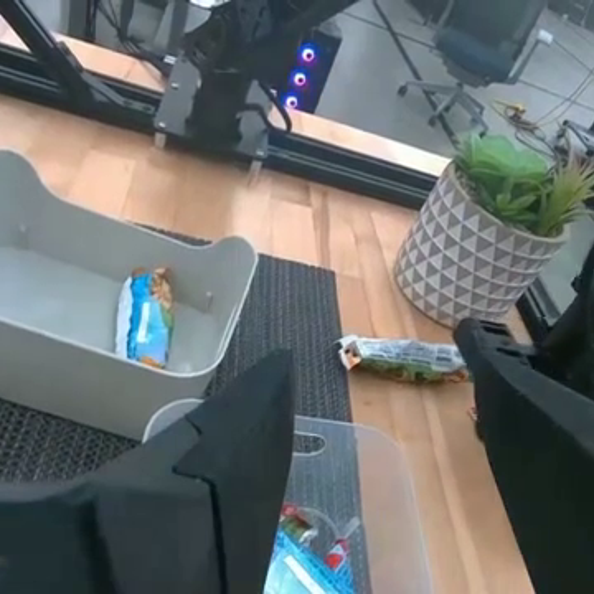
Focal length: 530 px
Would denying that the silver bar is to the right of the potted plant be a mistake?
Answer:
no
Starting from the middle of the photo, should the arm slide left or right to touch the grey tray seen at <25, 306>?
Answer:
left
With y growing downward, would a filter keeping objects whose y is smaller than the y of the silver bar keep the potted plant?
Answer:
yes
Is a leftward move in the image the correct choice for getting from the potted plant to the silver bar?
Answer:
yes
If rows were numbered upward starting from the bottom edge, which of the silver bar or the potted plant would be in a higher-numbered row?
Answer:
the potted plant
